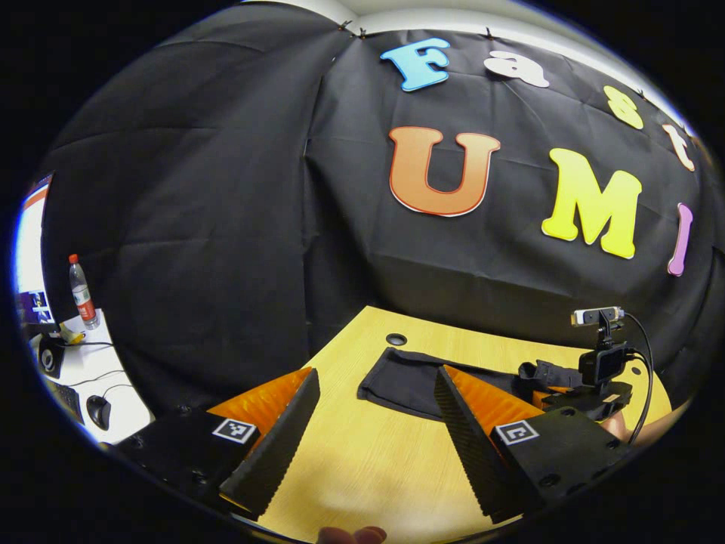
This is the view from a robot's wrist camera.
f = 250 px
<question>Say the depth of the jeans @ (404, 378). (in millimetres) Roughly is fine.</question>
<answer>419 millimeters</answer>
<question>is the spot at (311, 388) closer than 300 millimeters to the camera</question>
<answer>yes</answer>
<question>I'd like the distance from the camera to the spot at (547, 235). (in millimetres) Roughly is fine.</question>
<answer>502 millimeters</answer>
<question>distance camera the spot at (280, 263)
(in millimetres) Roughly is fine.</question>
<answer>751 millimeters</answer>
<question>Would you say the spot at (291, 288) lies more than 1200 millimeters from where the camera is?</question>
<answer>no</answer>
